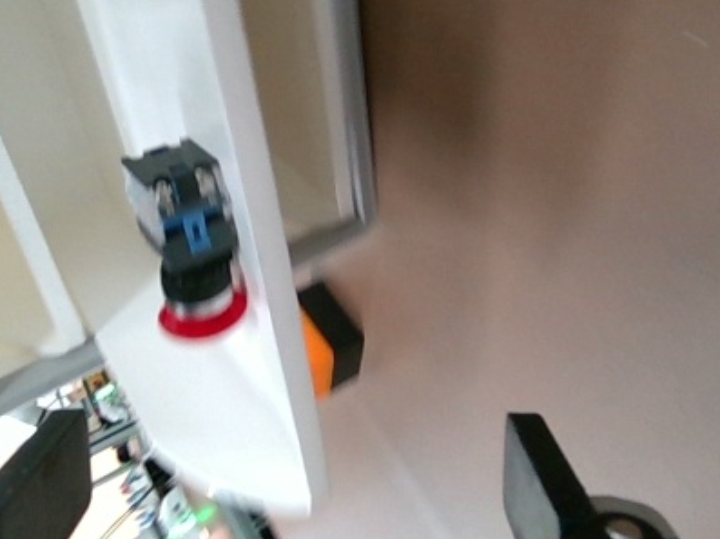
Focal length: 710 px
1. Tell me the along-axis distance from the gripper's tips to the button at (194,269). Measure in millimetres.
Approx. 115 millimetres
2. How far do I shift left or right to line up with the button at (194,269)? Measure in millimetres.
47 millimetres left
